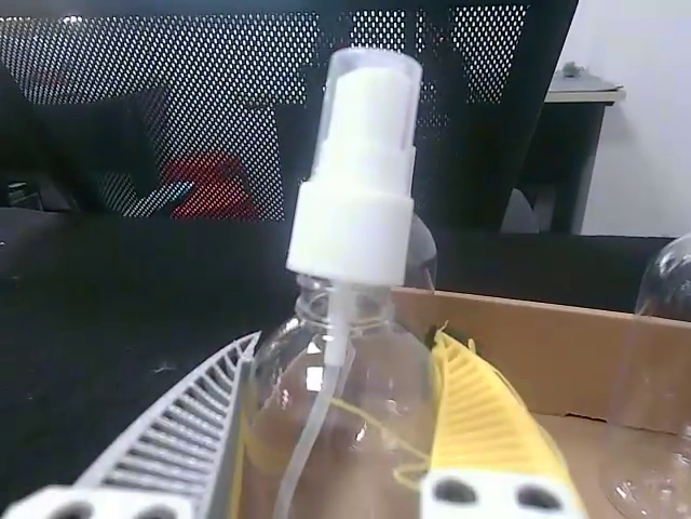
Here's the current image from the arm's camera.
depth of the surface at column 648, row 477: 18.3cm.
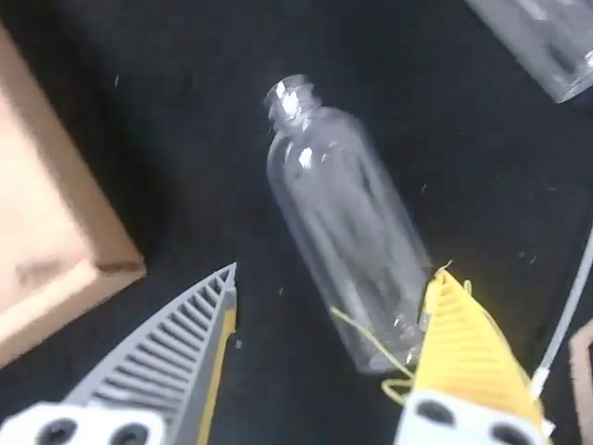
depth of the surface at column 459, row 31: 20.2cm.
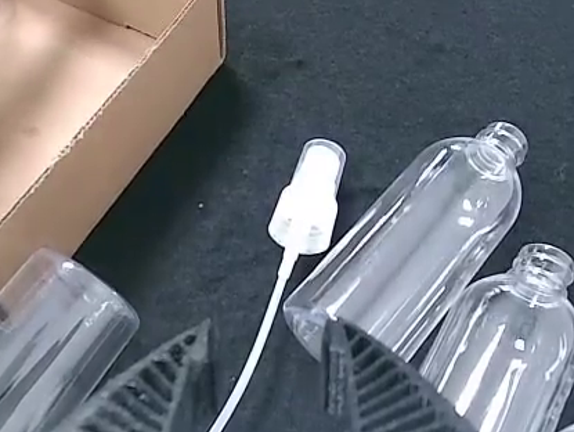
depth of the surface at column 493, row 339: 18.4cm.
